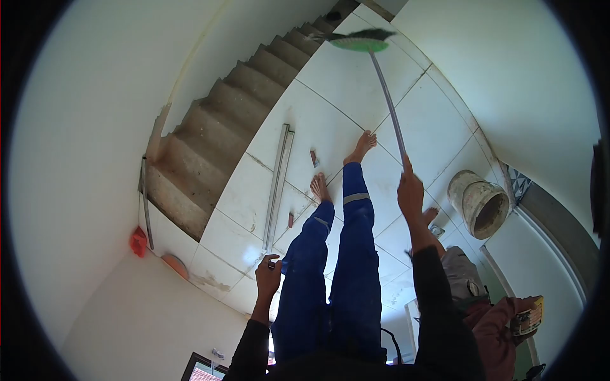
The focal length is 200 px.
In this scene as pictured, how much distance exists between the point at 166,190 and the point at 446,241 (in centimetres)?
236.8

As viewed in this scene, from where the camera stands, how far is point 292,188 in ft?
3.81

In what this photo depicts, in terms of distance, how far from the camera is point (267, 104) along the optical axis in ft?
5.86

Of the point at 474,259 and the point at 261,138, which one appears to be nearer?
the point at 261,138

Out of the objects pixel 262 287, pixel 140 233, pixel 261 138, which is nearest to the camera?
pixel 262 287

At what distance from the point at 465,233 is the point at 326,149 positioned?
1336 mm

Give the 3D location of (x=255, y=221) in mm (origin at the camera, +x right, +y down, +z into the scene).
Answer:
(-366, 230, 1316)

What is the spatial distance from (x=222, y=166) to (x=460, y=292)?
1.81 metres

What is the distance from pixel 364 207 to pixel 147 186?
6.006 feet

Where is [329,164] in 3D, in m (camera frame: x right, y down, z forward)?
(0.117, -0.136, 1.078)

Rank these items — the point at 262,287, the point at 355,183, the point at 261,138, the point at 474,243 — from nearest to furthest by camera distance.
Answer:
1. the point at 262,287
2. the point at 355,183
3. the point at 261,138
4. the point at 474,243

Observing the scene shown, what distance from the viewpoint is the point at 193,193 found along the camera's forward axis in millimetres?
1456

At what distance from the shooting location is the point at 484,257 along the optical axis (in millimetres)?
1323

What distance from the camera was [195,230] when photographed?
1541 mm

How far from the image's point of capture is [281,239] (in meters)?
1.36

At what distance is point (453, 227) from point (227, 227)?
1740mm

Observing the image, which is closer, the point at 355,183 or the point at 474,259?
the point at 355,183

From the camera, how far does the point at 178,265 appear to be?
1.82 m

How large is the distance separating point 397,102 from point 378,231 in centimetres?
82.1

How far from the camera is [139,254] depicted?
63.35 inches

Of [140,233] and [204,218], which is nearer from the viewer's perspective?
[204,218]

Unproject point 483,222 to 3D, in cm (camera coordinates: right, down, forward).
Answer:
(105.8, 20.3, 80.9)

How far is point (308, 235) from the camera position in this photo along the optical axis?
70.8cm
